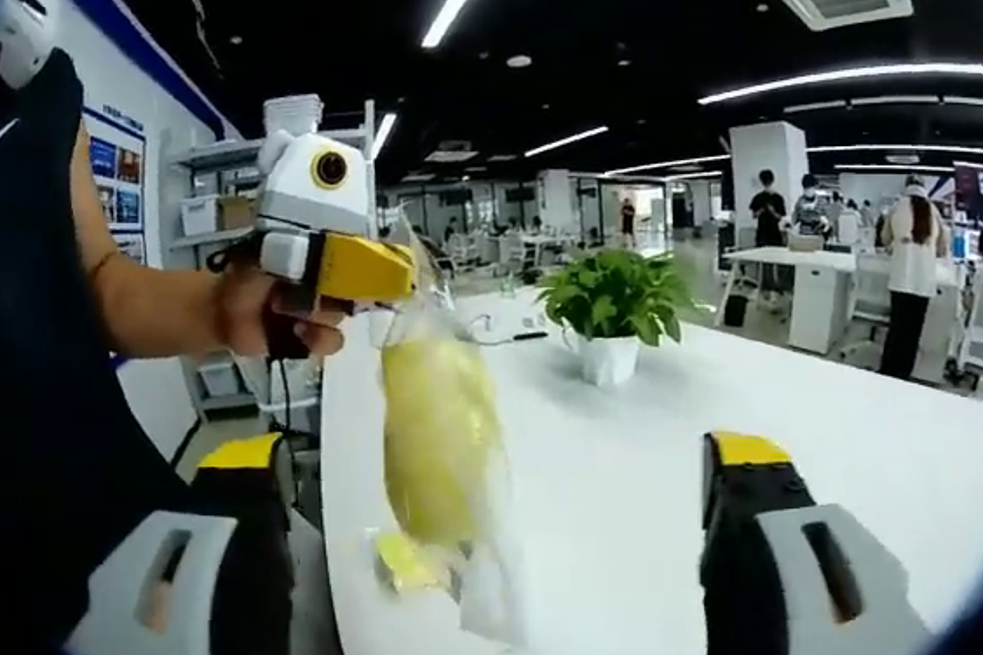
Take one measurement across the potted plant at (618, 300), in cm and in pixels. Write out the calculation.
Physical span: about 23.0 cm
Edges: (591, 254), (645, 344)
Span in pixels = sqrt((645 - 591)^2 + (344 - 254)^2) = 105 px
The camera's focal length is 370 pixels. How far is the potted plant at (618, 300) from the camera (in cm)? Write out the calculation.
Distance from the camera = focal length * physical span / span in pixels = 370 * 23.0 / 105 = 81.0 cm
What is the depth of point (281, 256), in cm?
15.8
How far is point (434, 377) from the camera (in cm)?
12.4
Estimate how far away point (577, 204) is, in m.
5.86
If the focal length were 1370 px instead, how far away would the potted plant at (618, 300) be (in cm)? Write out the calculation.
Distance from the camera = focal length * physical span / span in pixels = 1370 * 23.0 / 105 = 300.1 cm
